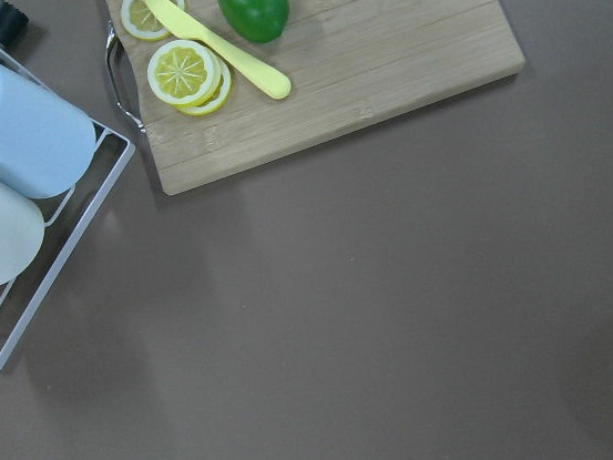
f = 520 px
**i need the depth for point (523, 145)
(in meters) A rough figure will do.**
0.45

**Depth of point (589, 139) from the viewer? (in meters) A rough figure will do.**
0.45

**I want to know how far point (262, 171) is from point (589, 139). (in meters) A rough figure will do.**
0.28

**Is distance camera to point (396, 382) smaller than 0.7 meters?**
yes

